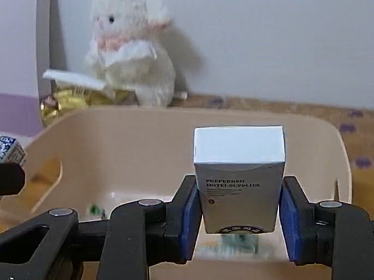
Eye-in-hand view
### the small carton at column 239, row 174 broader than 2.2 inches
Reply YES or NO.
NO.

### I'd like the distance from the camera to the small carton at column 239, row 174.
Around 12.5 centimetres.

